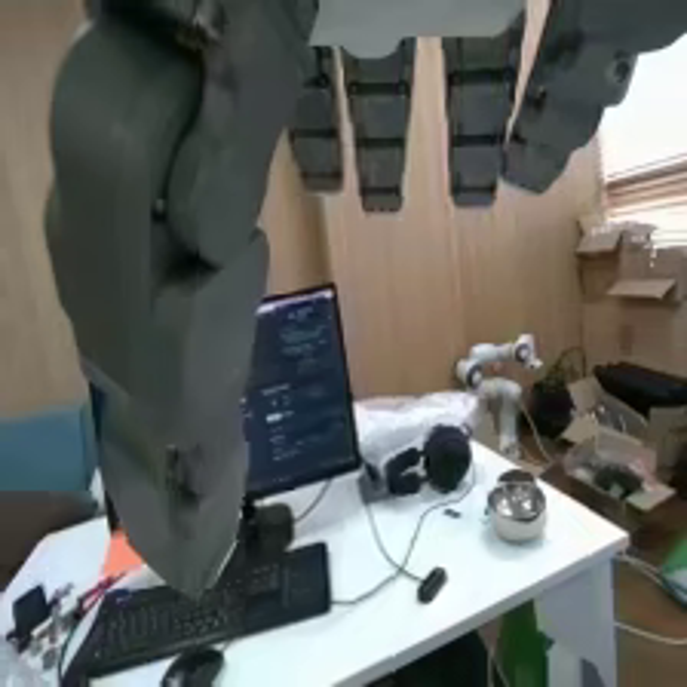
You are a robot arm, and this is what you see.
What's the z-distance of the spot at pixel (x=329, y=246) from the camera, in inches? about 97.7 in
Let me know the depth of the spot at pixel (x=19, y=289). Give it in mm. about 2177 mm
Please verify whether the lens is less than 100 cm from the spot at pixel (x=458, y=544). yes
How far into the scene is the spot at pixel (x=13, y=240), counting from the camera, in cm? about 215.8 cm
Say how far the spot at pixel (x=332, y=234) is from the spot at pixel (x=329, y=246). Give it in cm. about 5.7 cm
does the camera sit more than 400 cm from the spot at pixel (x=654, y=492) no
